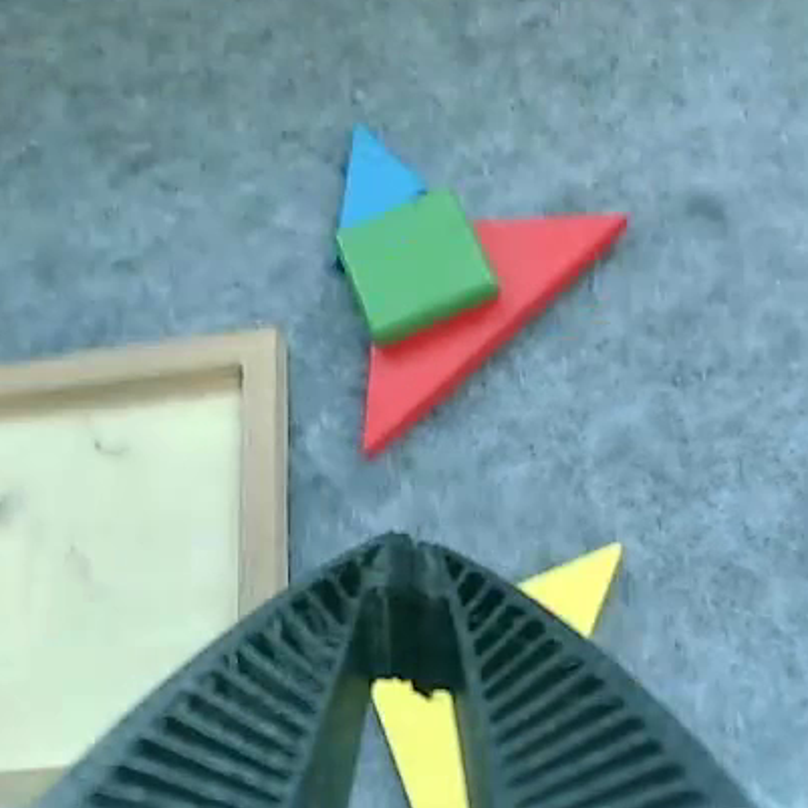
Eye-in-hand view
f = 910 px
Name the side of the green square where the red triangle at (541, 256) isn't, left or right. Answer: Left.
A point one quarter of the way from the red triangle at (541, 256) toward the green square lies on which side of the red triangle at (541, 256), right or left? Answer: Left.
